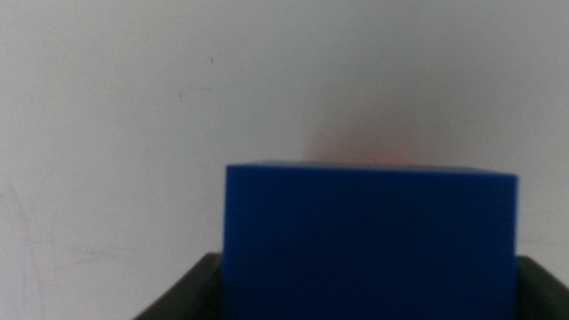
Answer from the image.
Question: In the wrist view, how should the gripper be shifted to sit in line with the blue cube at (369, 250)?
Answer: Move 0.0 inches right and 0.5 inches up to align with the blue cube at (369, 250).

